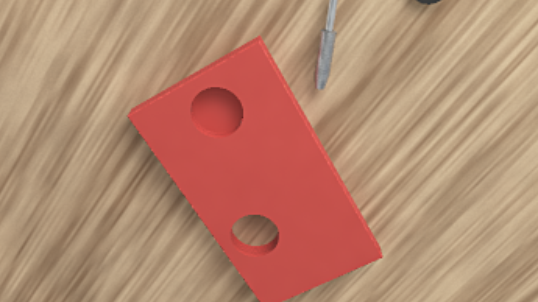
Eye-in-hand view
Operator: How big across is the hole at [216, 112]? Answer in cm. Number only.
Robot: 3
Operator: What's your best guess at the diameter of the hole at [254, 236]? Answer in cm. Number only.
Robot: 3
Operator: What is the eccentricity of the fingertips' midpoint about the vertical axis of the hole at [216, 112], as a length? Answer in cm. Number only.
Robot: 5
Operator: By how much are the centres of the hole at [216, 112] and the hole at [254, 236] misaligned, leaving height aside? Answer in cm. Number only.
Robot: 7
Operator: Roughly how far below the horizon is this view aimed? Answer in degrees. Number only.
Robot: 66
